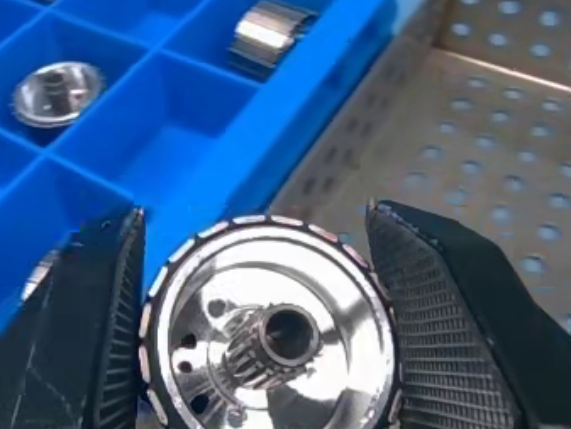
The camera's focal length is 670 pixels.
Query: Distance of the point at [554, 355] from the lens (centimeters)? Format: JSON
Result: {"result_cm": 7.2}
Query: Guess how far the point at [392, 221] is from the lens. Use centimeters. Format: JSON
Result: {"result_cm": 10.2}
Query: Quick sanity check: the point at [232, 350] more than 20 centimeters out from the camera? Format: JSON
Result: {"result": false}
Query: Any idea how far the point at [415, 143] is from the point at [232, 350] (centimeters)? Format: JSON
Result: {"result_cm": 20.2}
